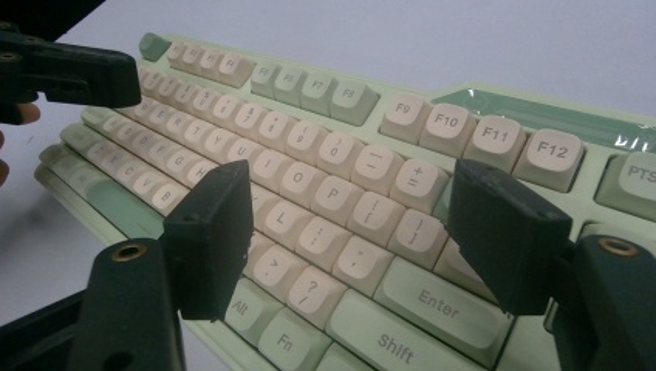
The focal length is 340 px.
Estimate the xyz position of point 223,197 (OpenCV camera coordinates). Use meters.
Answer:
(-0.023, 0.002, 0.074)

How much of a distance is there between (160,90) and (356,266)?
0.563ft

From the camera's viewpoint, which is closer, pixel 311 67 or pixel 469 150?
pixel 469 150

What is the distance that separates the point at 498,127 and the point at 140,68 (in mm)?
228

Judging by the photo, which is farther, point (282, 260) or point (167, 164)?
point (167, 164)

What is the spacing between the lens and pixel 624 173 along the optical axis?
101 mm

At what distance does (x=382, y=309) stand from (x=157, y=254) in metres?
0.07

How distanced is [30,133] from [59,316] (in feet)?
1.05

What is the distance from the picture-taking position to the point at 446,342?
103mm

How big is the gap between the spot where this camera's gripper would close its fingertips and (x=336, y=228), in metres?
0.02

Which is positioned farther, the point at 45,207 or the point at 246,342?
the point at 45,207

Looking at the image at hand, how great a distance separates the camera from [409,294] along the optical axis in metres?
0.11

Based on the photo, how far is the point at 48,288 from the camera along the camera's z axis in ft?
0.64

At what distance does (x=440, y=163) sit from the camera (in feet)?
0.43

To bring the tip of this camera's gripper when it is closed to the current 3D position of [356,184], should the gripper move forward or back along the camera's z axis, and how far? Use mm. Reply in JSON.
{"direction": "forward", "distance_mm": 27}

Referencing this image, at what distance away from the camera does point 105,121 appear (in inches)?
8.54

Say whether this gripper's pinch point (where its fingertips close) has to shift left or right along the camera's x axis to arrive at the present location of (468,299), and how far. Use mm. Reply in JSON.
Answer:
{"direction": "right", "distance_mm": 35}

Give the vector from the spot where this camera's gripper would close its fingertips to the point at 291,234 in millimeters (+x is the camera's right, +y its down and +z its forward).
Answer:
(-23, 11, 22)

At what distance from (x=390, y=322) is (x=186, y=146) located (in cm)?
14.4

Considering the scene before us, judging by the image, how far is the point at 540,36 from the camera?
0.614ft

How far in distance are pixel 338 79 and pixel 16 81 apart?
14.0 cm

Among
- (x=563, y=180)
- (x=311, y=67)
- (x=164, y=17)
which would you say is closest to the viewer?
(x=563, y=180)

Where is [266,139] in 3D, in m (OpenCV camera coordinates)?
(-0.029, -0.023, 0.162)

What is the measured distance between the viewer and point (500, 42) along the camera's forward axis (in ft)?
0.64

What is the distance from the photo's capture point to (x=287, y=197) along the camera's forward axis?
14.8cm

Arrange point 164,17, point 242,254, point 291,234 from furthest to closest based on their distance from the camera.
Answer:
point 164,17
point 291,234
point 242,254

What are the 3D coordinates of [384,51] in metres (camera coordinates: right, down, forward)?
(0.038, -0.088, 0.219)
